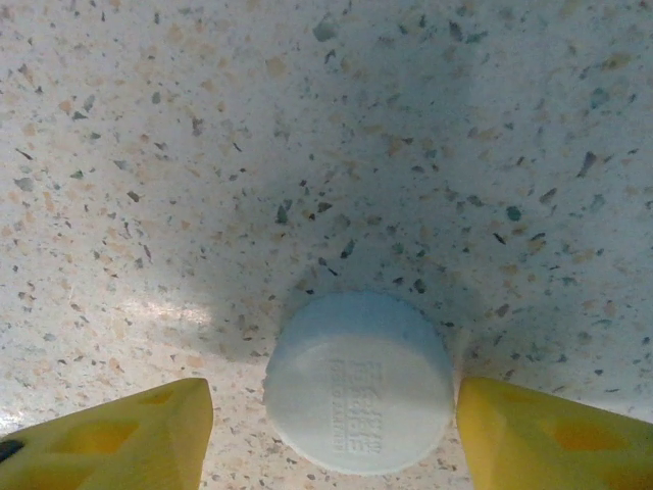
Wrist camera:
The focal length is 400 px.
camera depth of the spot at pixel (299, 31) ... 74 millimetres
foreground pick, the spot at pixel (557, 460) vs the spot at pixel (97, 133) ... The spot at pixel (557, 460)
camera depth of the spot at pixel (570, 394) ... 93 millimetres
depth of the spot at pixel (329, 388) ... 82 millimetres
